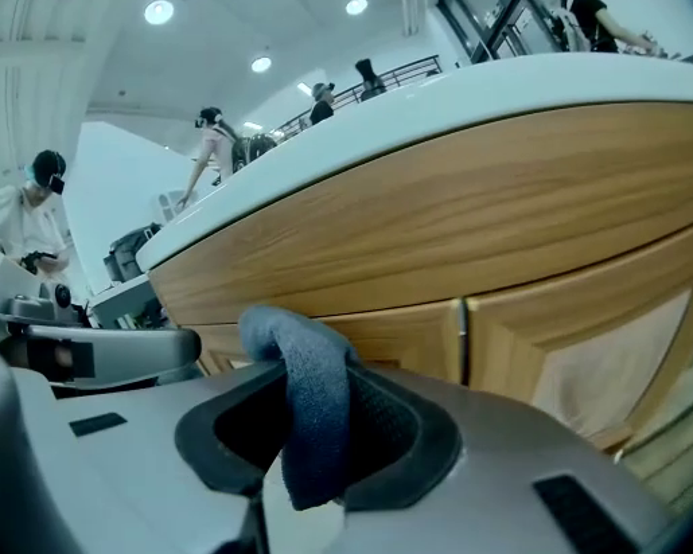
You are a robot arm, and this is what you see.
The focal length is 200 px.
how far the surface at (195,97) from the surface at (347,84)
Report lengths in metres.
The distance from the surface at (195,97) to the surface at (347,84) is 4.64 m.
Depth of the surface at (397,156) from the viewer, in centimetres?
The z-distance from the camera to the surface at (397,156) is 7 cm.
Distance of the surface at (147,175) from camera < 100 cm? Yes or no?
No.
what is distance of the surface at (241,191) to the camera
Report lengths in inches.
The surface at (241,191) appears at a camera distance of 4 in.
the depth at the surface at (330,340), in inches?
The surface at (330,340) is at a depth of 4 in.
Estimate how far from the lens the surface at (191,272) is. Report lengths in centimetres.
The surface at (191,272) lies at roughly 14 cm from the camera.
